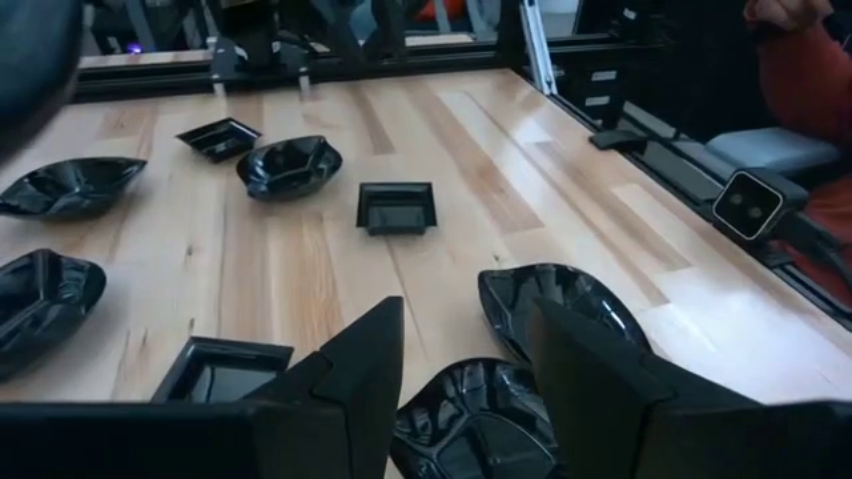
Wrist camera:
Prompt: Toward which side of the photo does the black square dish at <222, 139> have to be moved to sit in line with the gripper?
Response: Right

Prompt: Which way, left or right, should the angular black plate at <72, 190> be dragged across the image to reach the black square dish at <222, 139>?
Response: Right

